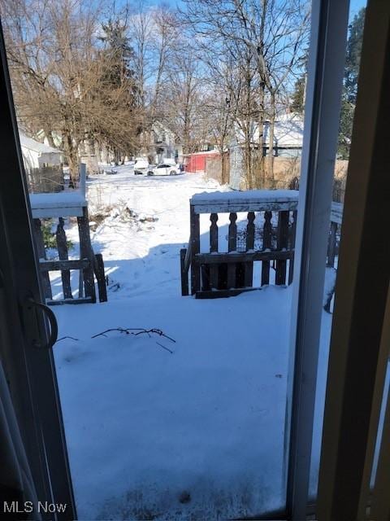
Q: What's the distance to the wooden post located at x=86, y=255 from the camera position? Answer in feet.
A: 11
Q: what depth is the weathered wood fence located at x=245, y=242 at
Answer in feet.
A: 11
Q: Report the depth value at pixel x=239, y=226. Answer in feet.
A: 11
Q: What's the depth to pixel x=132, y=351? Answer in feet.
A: 9
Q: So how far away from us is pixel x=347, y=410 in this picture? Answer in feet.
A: 4
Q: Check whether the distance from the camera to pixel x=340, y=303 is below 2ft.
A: No
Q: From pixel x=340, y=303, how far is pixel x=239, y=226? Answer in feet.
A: 8
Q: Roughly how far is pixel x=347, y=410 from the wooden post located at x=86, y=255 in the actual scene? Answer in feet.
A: 9
